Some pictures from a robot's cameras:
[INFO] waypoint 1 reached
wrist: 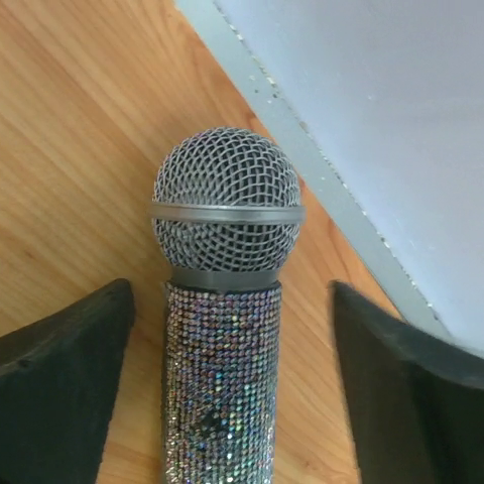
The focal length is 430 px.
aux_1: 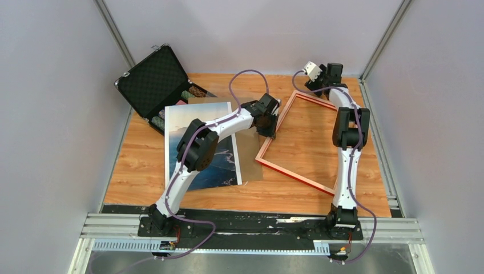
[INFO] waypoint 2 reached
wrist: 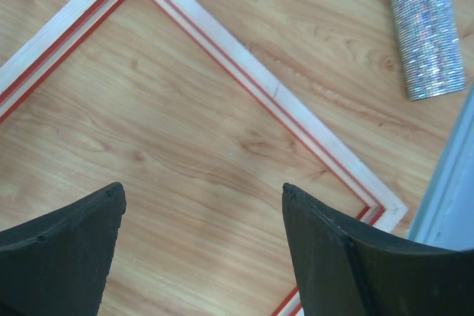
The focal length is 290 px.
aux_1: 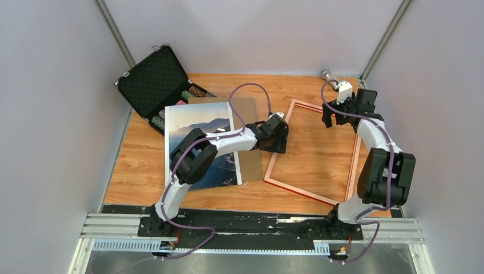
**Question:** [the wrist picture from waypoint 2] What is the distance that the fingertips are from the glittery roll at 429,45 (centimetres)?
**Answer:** 24.3cm.

